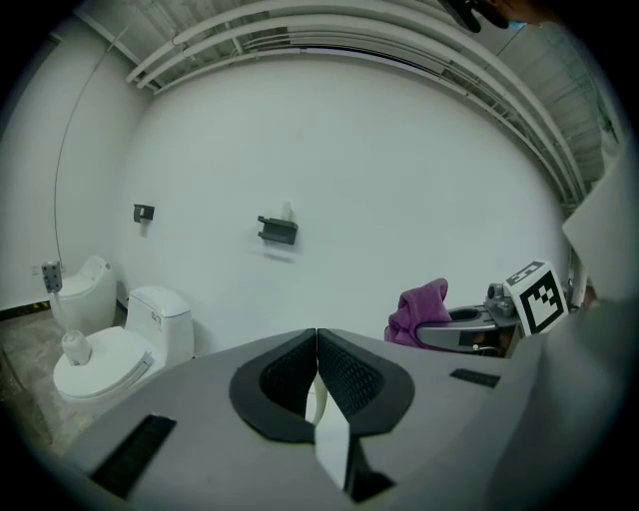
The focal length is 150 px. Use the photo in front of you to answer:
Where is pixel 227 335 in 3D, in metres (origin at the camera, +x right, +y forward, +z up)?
(-0.524, 0.727, -0.450)

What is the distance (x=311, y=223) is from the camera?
2.129ft

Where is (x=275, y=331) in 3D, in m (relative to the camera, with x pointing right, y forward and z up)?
(-0.222, 0.702, -0.378)

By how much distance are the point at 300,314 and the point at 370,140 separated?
2.990 feet

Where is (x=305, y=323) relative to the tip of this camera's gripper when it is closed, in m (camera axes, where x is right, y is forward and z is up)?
(-0.075, 0.579, -0.268)

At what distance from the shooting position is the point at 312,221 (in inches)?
25.50

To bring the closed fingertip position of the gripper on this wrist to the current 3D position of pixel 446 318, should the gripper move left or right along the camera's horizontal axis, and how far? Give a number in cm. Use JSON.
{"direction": "right", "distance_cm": 15.9}

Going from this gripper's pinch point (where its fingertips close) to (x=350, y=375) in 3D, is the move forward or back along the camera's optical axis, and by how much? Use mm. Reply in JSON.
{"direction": "back", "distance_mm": 44}

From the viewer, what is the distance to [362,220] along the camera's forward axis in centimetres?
63.4

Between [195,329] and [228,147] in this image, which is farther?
[195,329]

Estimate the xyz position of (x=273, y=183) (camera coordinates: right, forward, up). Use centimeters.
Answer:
(-21.2, 64.1, 34.6)

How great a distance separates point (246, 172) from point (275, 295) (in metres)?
0.624

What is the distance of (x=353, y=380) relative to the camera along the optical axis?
6.3 cm

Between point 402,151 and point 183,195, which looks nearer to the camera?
point 402,151

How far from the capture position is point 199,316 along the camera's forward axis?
730 mm

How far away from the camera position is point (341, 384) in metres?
0.070

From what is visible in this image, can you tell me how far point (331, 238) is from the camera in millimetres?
649

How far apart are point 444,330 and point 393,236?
22.06 inches

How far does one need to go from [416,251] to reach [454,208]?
334 millimetres

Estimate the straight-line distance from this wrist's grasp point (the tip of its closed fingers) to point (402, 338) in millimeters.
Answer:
148

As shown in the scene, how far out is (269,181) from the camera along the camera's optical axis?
64.1cm

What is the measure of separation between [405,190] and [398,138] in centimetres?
28.7

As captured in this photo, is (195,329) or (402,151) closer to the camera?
(402,151)

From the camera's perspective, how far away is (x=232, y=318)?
71.5 centimetres

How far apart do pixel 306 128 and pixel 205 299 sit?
105.7cm
